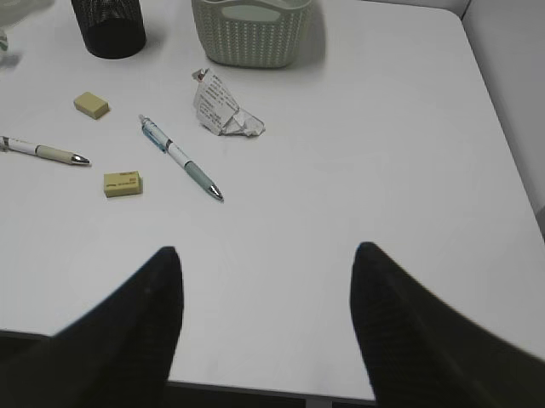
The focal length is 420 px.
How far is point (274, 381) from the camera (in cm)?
31.2
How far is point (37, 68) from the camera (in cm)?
50.6
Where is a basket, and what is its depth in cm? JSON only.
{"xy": [252, 30], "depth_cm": 48.2}
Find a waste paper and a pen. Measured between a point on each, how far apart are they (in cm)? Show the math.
Waste paper: at (222, 110), depth ≈ 45.1 cm
Pen: at (180, 157), depth ≈ 42.7 cm
Difference across the image ≈ 6.6 cm
Depth difference = 45.1 - 42.7 = 2.4 cm
Total distance = √(difference across the image² + depth difference²) = √(6.6² + 2.4²) = 7.0 cm
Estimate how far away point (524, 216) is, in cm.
42.0
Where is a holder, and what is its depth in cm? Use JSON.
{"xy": [109, 25], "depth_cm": 50.0}
